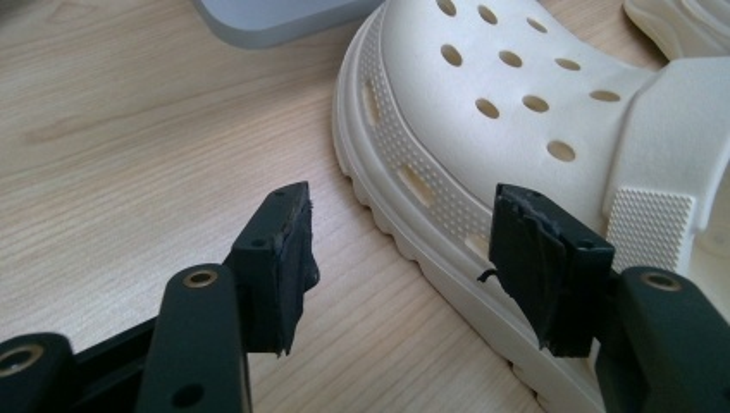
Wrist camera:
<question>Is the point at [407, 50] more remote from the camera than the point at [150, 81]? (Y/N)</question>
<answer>N.</answer>
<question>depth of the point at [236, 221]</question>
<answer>6.1 inches.</answer>
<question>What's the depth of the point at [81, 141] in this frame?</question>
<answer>6.0 inches.</answer>
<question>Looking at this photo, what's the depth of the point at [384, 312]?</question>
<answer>6.2 inches.</answer>
